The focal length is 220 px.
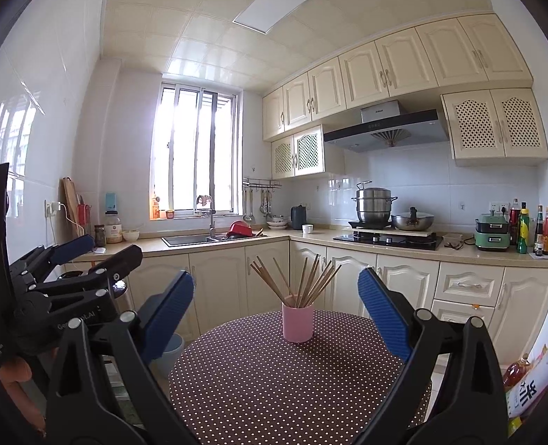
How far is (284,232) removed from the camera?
194.5 centimetres

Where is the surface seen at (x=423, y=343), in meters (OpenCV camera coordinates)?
(0.050, 0.042, 0.051)

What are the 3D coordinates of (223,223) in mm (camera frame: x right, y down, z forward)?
(-491, 10, 2064)

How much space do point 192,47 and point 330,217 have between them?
81.74 inches

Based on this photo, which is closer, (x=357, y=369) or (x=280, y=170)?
(x=357, y=369)

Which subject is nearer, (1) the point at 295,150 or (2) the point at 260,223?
(1) the point at 295,150

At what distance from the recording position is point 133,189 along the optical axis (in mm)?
1491

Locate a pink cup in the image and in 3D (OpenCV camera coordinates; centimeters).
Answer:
(297, 322), at (5.7, 24.6, 48.4)

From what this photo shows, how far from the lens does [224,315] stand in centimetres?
147.4

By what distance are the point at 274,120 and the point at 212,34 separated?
45.67 inches

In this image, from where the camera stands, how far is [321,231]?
2.000m

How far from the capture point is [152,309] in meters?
0.072

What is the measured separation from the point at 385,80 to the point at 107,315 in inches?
64.78

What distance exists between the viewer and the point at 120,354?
0.148 ft

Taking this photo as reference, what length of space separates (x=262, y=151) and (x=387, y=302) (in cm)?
236.2

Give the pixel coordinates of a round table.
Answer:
(261, 397)

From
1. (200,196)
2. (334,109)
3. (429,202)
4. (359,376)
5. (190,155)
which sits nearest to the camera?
(359,376)

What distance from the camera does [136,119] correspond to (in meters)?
1.423

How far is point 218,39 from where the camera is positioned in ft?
3.806
